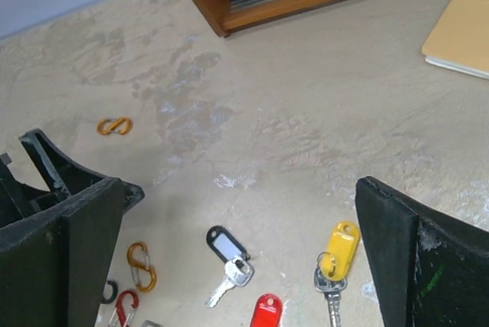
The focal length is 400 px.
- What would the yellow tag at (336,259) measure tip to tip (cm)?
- 4.8 cm.
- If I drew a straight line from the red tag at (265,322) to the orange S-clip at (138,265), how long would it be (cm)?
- 14.3 cm.
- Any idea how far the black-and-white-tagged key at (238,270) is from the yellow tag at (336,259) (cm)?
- 8.6 cm.
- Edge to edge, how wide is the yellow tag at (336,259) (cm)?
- 2.1 cm.
